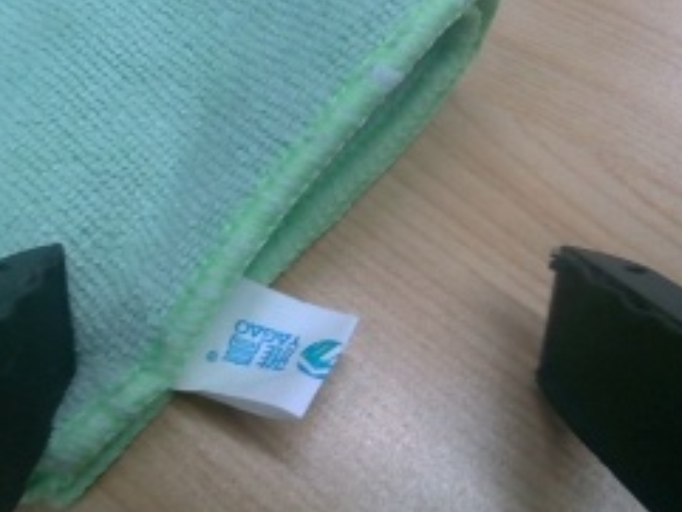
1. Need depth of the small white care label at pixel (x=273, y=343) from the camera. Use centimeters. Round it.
9 cm.
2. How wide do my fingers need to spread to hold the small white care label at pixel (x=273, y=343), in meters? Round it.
Something like 0.02 m.
